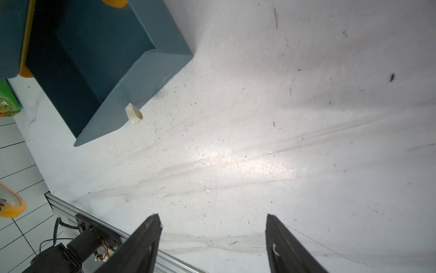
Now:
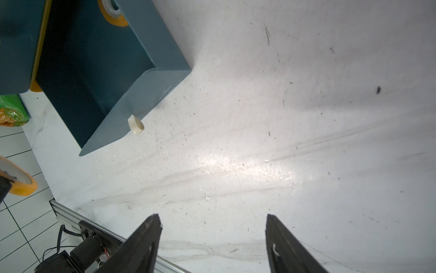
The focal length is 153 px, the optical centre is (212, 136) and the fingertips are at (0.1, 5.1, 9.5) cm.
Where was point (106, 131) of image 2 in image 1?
[102, 120]
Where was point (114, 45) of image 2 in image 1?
[111, 28]
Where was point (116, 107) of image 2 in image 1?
[112, 93]
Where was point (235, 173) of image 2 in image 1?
[237, 165]
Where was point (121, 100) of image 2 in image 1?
[118, 85]
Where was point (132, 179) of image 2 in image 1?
[129, 171]
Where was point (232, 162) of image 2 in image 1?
[234, 153]
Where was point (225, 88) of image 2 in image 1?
[229, 75]
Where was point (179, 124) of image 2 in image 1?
[179, 114]
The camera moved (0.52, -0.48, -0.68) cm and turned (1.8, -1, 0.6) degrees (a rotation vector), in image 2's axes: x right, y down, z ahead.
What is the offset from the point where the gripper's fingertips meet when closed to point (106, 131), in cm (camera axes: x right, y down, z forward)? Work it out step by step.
Match in image 1: (102, 120)
Lens distortion: small
Corrected for the turn = (102, 120) rotated by (-1.8, 1, -0.6) degrees = (106, 126)
Disparity in y = 126 - 131 = -5 px, too small to triangulate
Depth by eye ≈ 18.7 cm
Right of the camera = (x - centre x) · depth / focal length = (106 - 212) · 18.7 / 153 = -13.0 cm
Down from the camera = (y - centre y) · depth / focal length = (131 - 136) · 18.7 / 153 = -0.6 cm
From the fingertips = (right, down, depth) - fingertips = (-13.0, -0.6, 18.7) - (0.1, 5.1, 9.5) = (-13.1, -5.7, 9.2) cm
Between the fingers? no
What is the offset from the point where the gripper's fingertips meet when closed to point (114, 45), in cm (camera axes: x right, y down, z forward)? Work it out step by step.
Match in image 1: (111, 28)
Lens distortion: small
Corrected for the turn = (111, 28) rotated by (-1.8, 1, -0.6) degrees = (116, 37)
Disparity in y = 37 - 45 = -8 px, too small to triangulate
Depth by eye ≈ 21.0 cm
Right of the camera ≈ -13.5 cm
Down from the camera ≈ -11.7 cm
From the fingertips = (right, down, depth) - fingertips = (-13.5, -11.7, 21.0) - (0.1, 5.1, 9.5) = (-13.6, -16.8, 11.5) cm
Between the fingers? no
